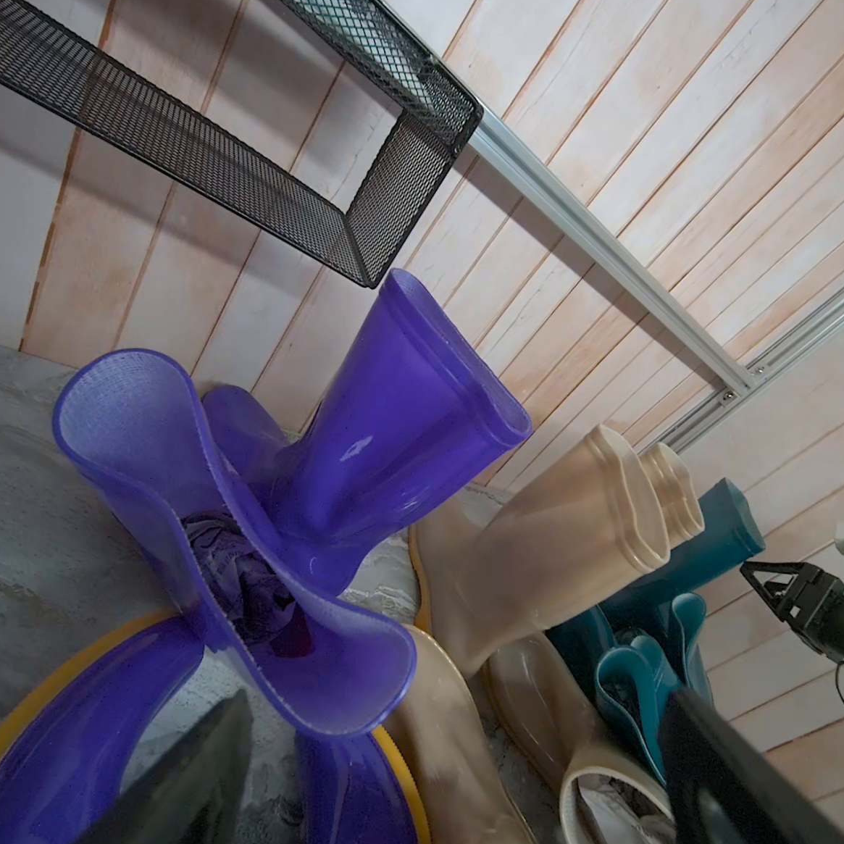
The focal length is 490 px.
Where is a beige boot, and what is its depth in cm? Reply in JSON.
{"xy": [577, 536], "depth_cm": 39.2}
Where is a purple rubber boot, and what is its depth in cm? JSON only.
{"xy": [418, 418], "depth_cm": 35.4}
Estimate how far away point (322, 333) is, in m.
0.532
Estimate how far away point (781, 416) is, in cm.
79.6
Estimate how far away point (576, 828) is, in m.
0.320
